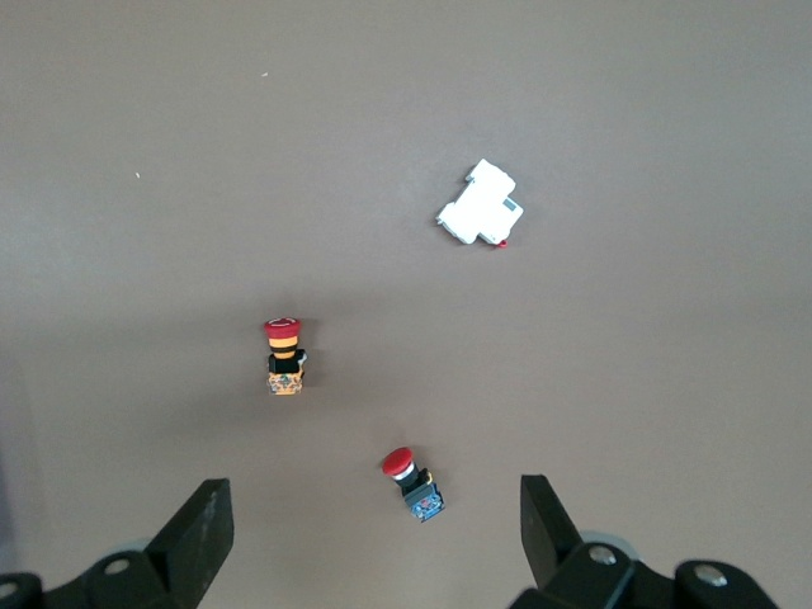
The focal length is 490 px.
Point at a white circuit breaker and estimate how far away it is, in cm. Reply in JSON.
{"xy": [481, 204], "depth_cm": 49.3}
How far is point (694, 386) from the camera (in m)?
0.569
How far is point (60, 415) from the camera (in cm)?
53.5
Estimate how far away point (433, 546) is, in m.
0.582
